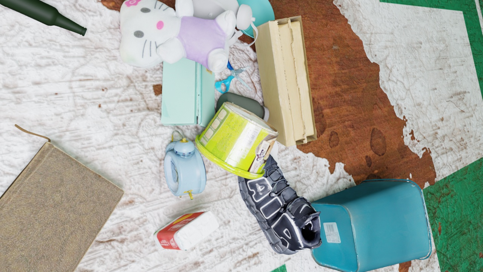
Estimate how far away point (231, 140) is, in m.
0.602
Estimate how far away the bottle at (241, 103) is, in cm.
73.9
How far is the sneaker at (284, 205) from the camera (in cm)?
71.3
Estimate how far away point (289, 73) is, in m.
0.686
